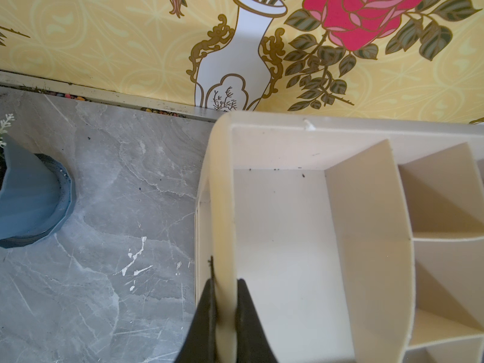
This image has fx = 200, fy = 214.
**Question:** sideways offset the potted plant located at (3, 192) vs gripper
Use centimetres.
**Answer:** left: 22.1 cm

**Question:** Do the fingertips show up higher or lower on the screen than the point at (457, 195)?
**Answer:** lower

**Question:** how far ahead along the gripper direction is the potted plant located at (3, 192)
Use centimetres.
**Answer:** 11.4 cm

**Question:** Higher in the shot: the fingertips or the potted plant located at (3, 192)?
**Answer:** the potted plant located at (3, 192)

